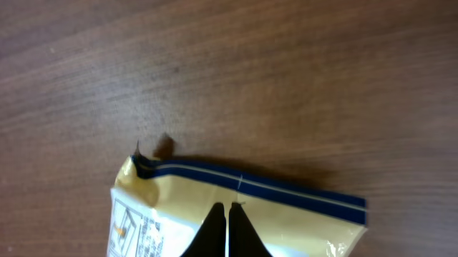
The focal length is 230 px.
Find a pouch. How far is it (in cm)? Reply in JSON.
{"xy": [286, 210], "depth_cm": 12.2}
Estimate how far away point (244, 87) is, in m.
0.126
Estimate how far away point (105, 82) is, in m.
0.147
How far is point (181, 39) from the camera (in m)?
0.130
